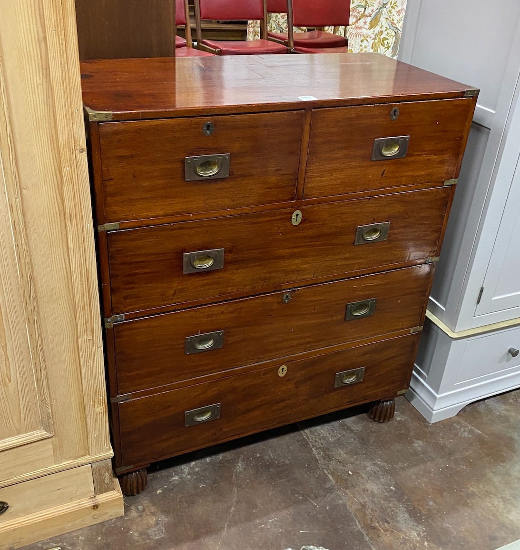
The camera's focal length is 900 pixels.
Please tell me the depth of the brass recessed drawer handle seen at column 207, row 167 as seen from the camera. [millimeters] ~2083 mm
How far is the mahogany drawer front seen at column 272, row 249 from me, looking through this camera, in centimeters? ~226 cm
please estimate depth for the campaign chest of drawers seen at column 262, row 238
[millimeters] ~2233 mm
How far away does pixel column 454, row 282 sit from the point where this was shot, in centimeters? ~263 cm
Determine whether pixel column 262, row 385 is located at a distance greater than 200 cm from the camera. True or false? true
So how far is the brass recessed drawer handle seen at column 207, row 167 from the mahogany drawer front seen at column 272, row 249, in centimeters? ~30 cm
